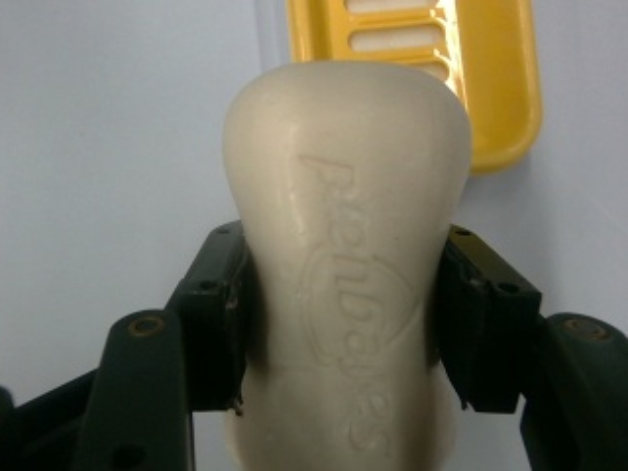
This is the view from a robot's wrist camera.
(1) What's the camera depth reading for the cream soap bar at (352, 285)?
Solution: Depth: 67 mm.
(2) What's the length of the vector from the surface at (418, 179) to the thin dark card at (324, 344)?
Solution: I can't tell, because I don't see any thin dark card.
